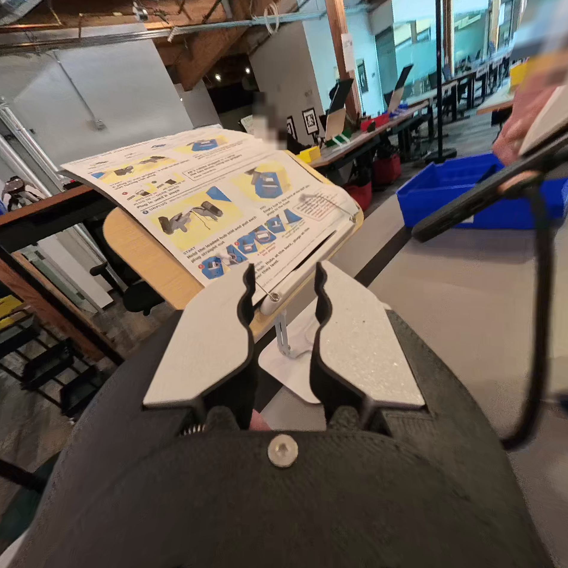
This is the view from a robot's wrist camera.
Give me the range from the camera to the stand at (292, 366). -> 15.9 in
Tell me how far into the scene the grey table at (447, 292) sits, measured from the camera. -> 16.4 in
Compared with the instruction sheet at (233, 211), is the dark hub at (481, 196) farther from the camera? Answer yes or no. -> no
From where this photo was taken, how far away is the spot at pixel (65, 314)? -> 55.3 in
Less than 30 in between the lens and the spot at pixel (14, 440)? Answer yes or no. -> no
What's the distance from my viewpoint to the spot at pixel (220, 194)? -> 13.6 in
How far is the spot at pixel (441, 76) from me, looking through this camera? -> 111.9 in
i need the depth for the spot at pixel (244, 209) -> 13.6 in
